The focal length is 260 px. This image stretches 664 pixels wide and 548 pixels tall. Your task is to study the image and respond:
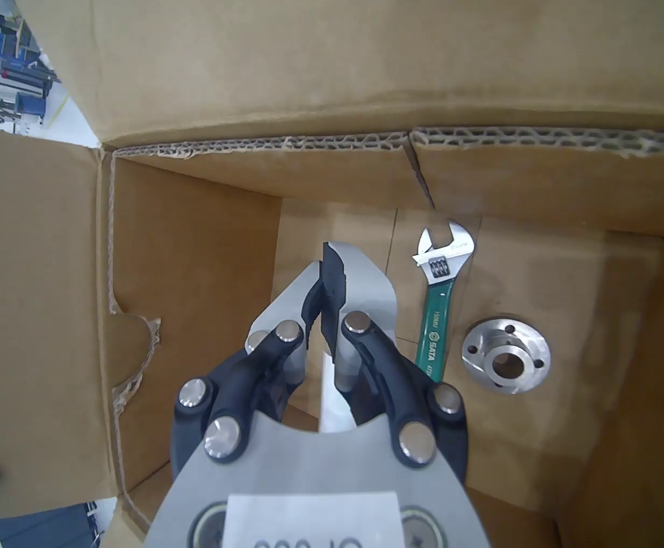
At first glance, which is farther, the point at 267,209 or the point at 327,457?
the point at 267,209

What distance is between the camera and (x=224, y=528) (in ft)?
0.150

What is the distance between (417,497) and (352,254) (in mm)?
79

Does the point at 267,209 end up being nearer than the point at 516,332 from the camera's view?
No

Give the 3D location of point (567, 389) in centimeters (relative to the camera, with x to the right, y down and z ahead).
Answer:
(17.2, 8.5, 18.0)

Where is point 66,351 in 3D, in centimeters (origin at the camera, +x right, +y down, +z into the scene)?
(-16.6, 4.9, 14.9)

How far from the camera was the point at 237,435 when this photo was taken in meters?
0.057

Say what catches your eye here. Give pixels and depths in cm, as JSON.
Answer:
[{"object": "metal flange", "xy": [506, 362], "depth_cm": 19.4}, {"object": "green-handled wrench", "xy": [439, 316], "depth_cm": 20.7}]

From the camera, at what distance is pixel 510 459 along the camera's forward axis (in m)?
0.200

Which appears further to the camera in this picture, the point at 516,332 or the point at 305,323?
the point at 516,332

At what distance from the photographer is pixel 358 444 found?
2.31 inches

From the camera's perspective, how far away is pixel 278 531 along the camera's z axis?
0.045 meters

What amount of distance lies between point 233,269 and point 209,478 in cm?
21.8

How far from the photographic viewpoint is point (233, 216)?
0.790 ft

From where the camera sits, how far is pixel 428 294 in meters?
0.211

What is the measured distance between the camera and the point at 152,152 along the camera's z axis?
0.138 meters

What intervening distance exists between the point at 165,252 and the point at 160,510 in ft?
0.605

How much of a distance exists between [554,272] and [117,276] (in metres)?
0.309
